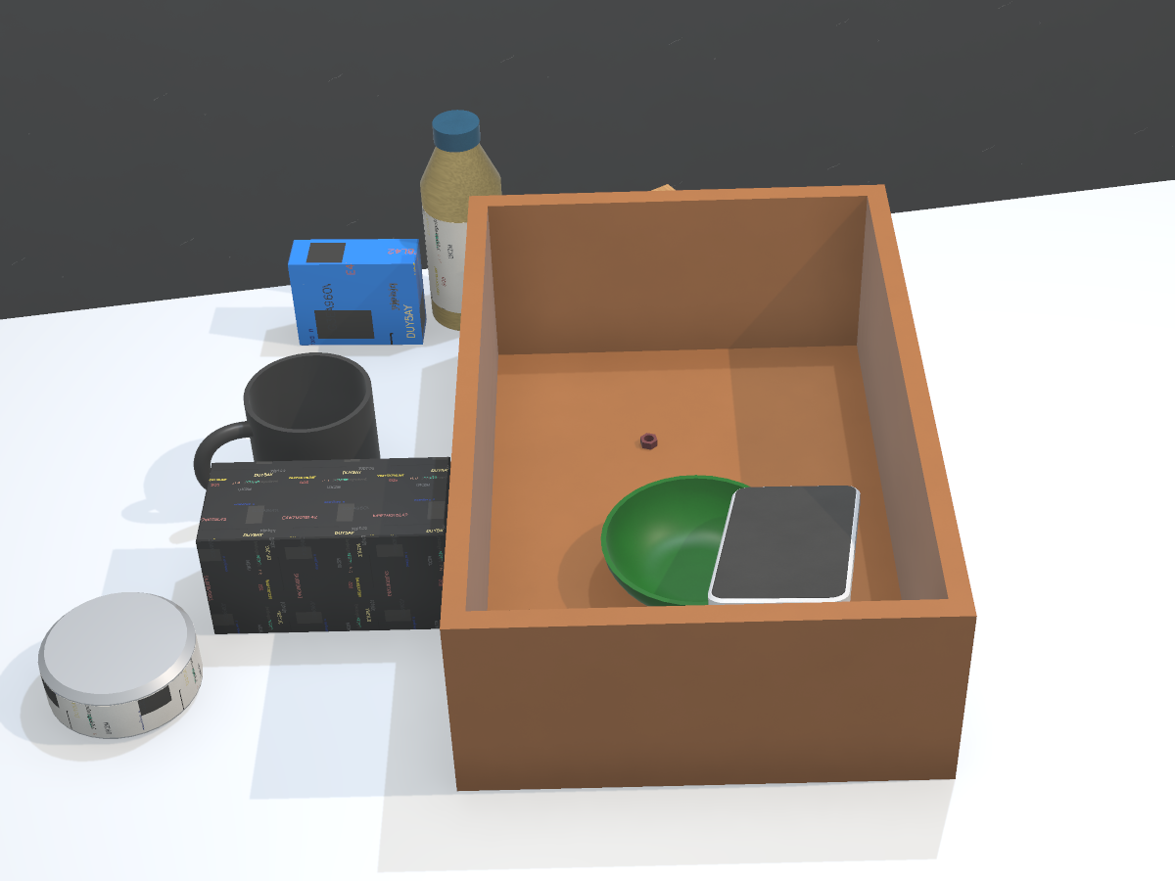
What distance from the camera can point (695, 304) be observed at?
1.325m

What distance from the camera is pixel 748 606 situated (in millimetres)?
1000

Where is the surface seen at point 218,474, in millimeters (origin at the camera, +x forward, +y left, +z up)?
(1158, 208, -19)

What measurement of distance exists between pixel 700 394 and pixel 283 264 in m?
0.598

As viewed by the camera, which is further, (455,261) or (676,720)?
(455,261)

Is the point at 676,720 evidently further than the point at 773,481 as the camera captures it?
No

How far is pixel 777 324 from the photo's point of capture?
1336 millimetres

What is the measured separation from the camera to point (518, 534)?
3.990ft

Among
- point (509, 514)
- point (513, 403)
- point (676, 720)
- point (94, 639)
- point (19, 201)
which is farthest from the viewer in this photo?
point (19, 201)

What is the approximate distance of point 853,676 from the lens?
1.017 m

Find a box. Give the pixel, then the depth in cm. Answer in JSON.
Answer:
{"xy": [324, 544], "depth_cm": 111.9}

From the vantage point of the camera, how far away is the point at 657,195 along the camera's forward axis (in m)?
1.279

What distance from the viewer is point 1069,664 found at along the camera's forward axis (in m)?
1.128

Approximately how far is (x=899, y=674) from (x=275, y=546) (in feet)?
1.135

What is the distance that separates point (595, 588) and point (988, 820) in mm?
264

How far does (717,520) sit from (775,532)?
0.087 meters

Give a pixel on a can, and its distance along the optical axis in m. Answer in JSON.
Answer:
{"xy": [120, 665], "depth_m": 1.099}

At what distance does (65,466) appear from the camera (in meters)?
1.281

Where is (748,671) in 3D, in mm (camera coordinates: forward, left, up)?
(1014, -80, -114)
